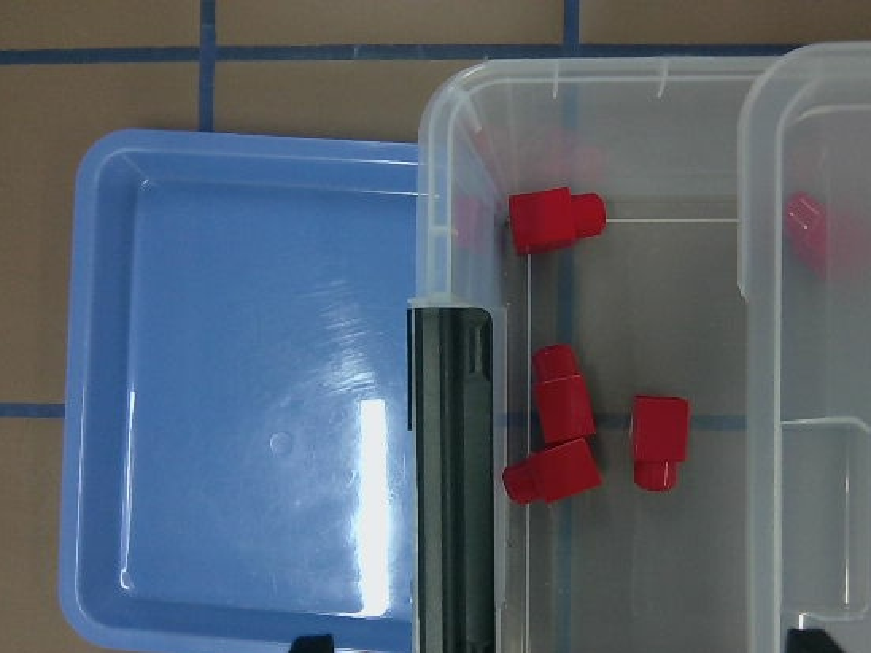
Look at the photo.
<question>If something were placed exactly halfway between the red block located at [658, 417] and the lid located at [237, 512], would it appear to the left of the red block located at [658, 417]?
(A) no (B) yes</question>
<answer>B</answer>
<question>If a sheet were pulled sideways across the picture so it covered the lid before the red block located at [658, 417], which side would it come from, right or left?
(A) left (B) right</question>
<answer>A</answer>
